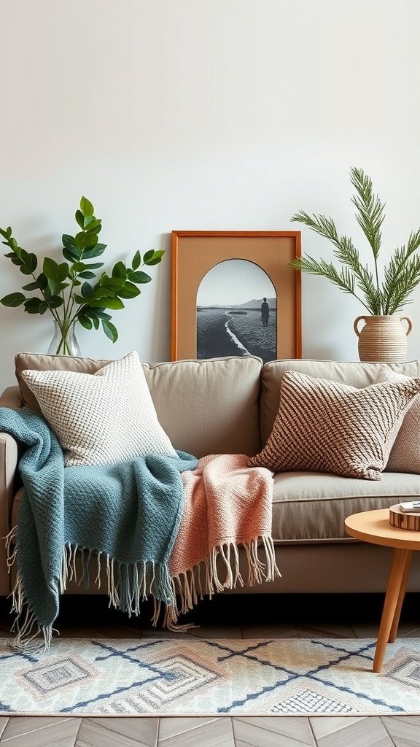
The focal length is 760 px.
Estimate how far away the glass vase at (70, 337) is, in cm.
364.5
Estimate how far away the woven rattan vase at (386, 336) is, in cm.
351.8
